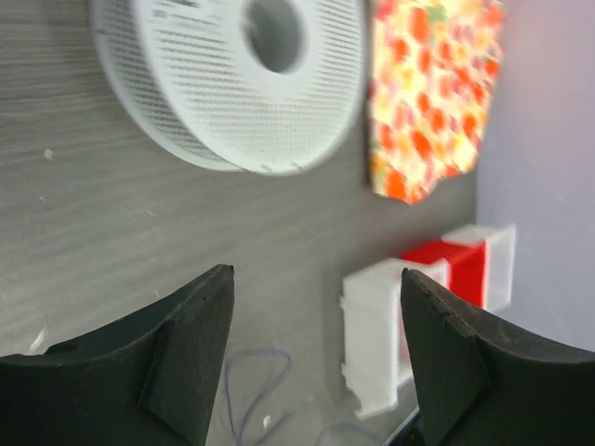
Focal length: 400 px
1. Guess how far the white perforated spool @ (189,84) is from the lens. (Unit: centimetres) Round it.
24 cm
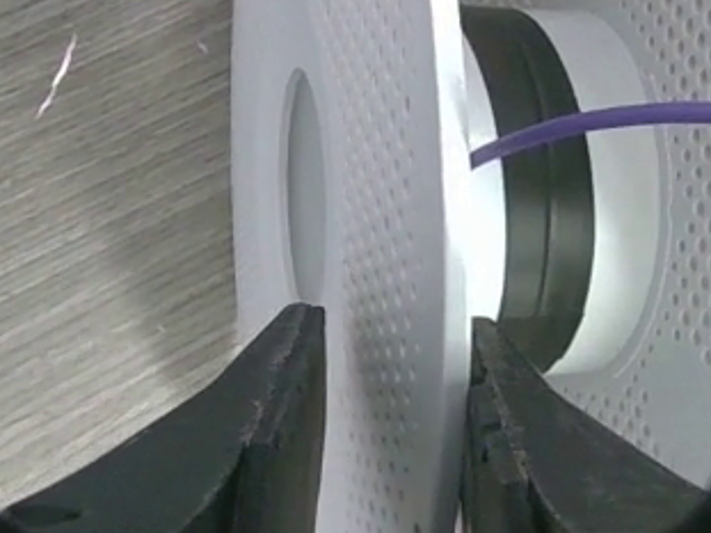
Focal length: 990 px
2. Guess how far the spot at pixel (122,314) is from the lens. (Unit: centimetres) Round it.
30 cm
